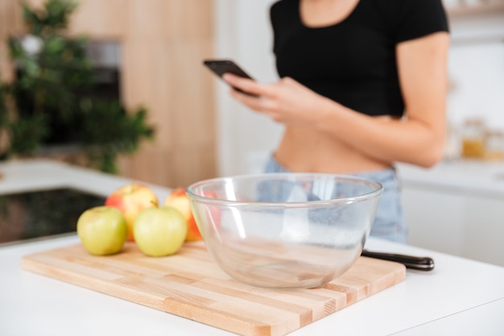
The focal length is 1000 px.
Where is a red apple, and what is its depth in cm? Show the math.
Position in the image: (132, 203)
Opposite edges: (126, 239), (142, 184)
Span in the image = √((142 − 126)² + (239 − 184)²) = 57 px
Real span ≈ 8.1 cm
Depth = focal length × real span ÷ span in the image = 1000 × 8.1 ÷ 57 = 142.1 cm
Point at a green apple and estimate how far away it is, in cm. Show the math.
Position in the image: (159, 230)
Opposite edges: (134, 238), (185, 222)
Span in the image = √((185 − 134)² + (238 − 222)²) = 53 px
Real span ≈ 7.1 cm
Depth = focal length × real span ÷ span in the image = 1000 × 7.1 ÷ 53 = 134.0 cm
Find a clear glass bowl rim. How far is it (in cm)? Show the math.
Position in the image: (287, 177)
Opposite edges: (186, 190), (382, 187)
Span in the image = √((382 − 186)² + (190 − 187)²) = 196 px
Real span ≈ 26.2 cm
Depth = focal length × real span ÷ span in the image = 1000 × 26.2 ÷ 196 = 133.7 cm
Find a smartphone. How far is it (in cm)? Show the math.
Position in the image: (227, 68)
Opposite edges: (205, 60), (256, 95)
Span in the image = √((256 − 205)² + (95 − 60)²) = 62 px
Real span ≈ 9.5 cm
Depth = focal length × real span ÷ span in the image = 1000 × 9.5 ÷ 62 = 153.2 cm
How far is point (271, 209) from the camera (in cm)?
116.0
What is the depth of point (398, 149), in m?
1.607
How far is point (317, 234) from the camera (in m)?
1.179
